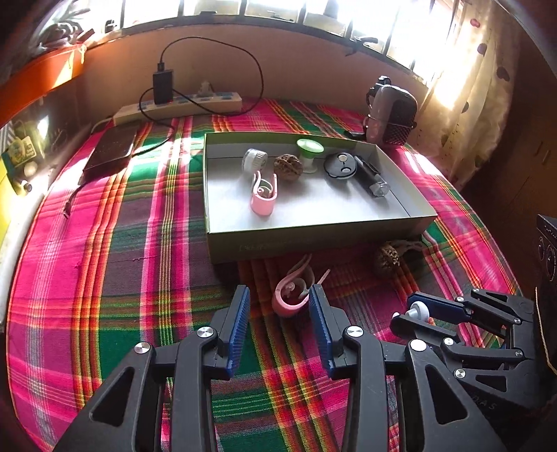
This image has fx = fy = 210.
Input: In this picture, how far from the camera is pixel <340, 377>?
Output: Around 0.065 meters.
Input: Less than 0.054 meters between the lens and pixel <320, 290>? Reply YES or NO.
Output: NO.
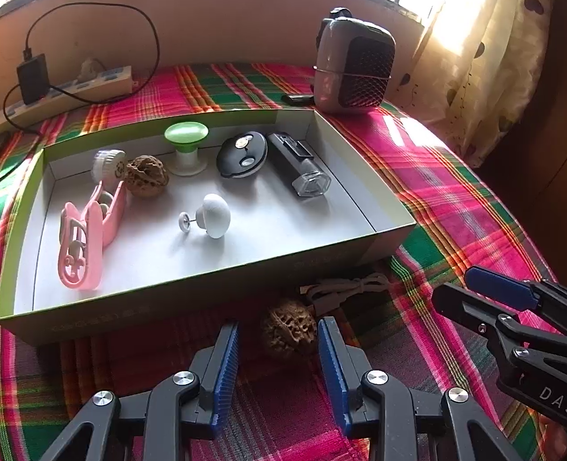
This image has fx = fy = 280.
Input: In this picture, how far from the camera is pixel <163, 242>?
Output: Around 0.155 meters.
Input: Less than 0.05 meters between the lens and pixel <176, 399>? Reply YES or NO.
Output: NO.
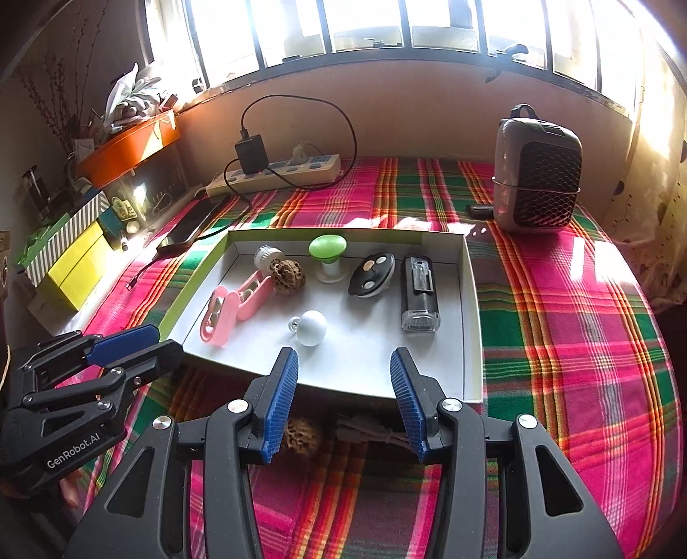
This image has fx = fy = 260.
Input: In this picture, how far from the camera is pixel <490, 426>?
Output: Around 0.067 meters.
Input: Less than 0.3 meters between the lens and pixel <418, 126>? Reply YES or NO.
Output: NO.
